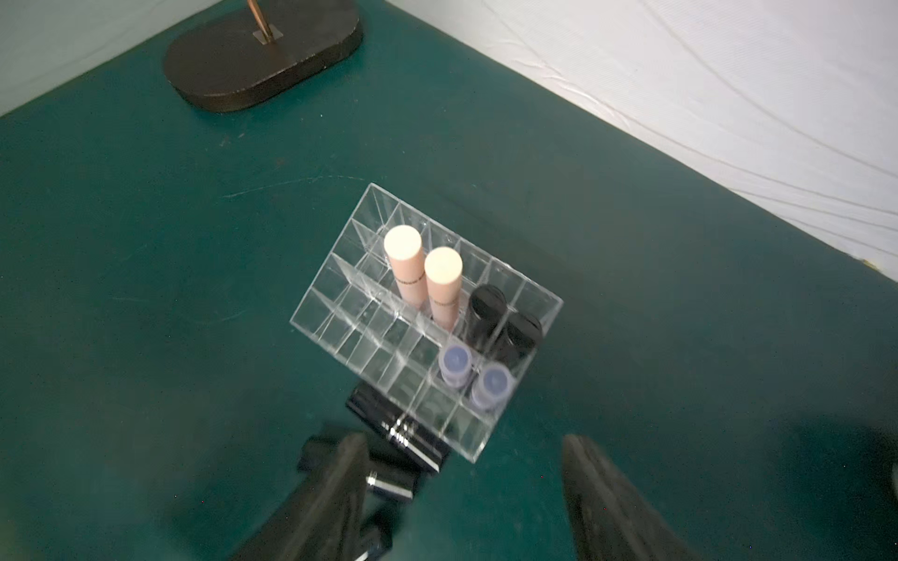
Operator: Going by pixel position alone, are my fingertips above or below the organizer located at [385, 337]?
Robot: below
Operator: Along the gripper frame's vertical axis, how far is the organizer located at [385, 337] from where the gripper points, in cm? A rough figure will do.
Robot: down 7
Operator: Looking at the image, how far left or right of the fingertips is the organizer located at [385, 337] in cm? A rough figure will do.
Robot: left 6
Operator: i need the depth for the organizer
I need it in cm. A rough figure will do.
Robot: 25
